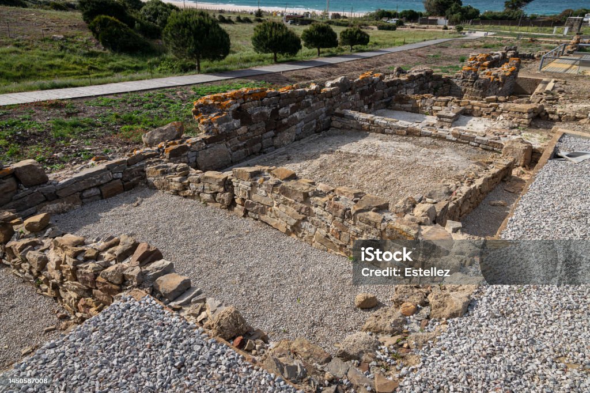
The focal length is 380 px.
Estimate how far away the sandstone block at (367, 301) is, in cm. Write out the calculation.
Edge pixels: (354, 301), (378, 301)
Real span: about 35.6 cm
Span in pixels = 378 - 354 = 24 px
Depth = focal length * real span / span in pixels = 380 * 35.6 / 24 = 563.7 cm
